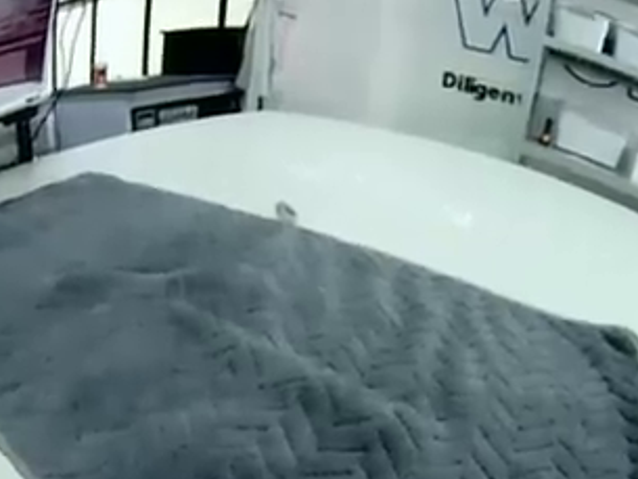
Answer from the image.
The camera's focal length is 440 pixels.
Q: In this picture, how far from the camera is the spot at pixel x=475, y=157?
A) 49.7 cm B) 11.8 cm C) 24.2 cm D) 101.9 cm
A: D
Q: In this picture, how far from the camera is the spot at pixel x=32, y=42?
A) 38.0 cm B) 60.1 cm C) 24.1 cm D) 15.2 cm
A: B
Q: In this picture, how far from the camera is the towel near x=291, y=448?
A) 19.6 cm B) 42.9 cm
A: A
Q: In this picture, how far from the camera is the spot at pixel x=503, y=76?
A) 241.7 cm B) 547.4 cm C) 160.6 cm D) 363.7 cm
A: A
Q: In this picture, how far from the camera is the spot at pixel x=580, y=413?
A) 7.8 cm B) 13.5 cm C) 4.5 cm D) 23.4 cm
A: D
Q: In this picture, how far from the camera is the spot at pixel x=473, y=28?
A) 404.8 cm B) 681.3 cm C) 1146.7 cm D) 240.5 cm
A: D
